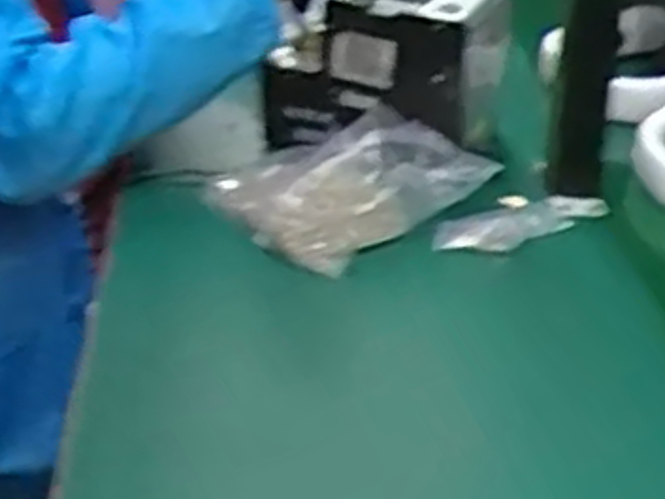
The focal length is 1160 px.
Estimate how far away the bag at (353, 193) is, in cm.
89.0
